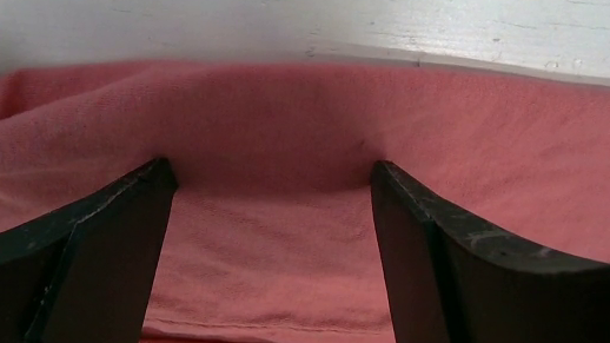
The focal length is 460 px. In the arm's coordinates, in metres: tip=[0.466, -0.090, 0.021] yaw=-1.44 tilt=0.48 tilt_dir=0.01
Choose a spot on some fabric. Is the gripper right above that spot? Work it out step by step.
Fabric: at (269, 305)
Going straight down, the gripper lands at: (268, 170)
Error right in the picture ≈ -0.002 m
Error up in the picture ≈ -0.058 m
Picture right, in the arm's axes = (cos(yaw), sin(yaw)) = (cos(-1.44), sin(-1.44)) = (0.130, -0.991)
Picture up, in the arm's axes = (-sin(yaw), cos(yaw)) = (0.991, 0.130)
Move = error right × picture right + error up × picture up = -0.002 × (0.130, -0.991) + (-0.058) × (0.991, 0.130) = (-0.058, -0.006) m
Target = tip + move = (0.466, -0.090) + (-0.058, -0.006) = (0.408, -0.096) m
Distance to move = √((-0.058)² + (-0.006)²) = 0.058 m
Lined up (within 0.02 m)? 0.058 ≥ 0.02, so no
